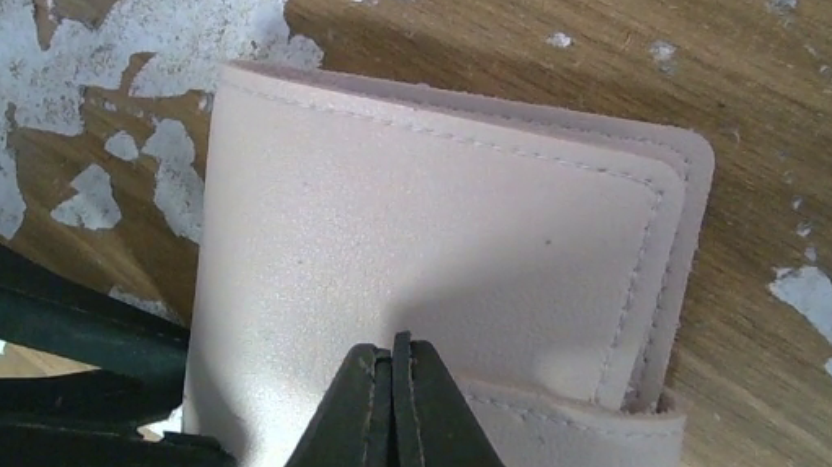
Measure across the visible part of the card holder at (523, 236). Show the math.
Physical size ≈ 7.7 cm
Edge pixels: (195, 299), (670, 352)
Apparent size = √((670 − 195)² + (352 − 299)²) = 478 px
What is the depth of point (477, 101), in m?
0.098
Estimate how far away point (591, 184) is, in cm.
8.7
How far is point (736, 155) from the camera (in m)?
0.095
